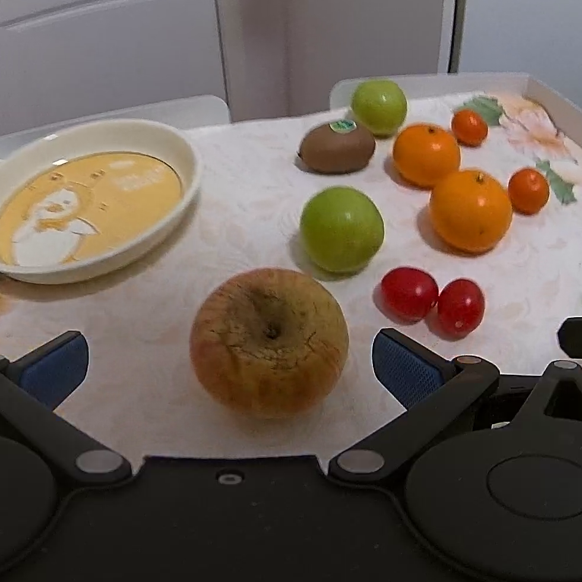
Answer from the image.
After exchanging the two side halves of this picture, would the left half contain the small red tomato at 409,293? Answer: yes
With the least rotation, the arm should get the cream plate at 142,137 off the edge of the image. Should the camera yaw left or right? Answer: right
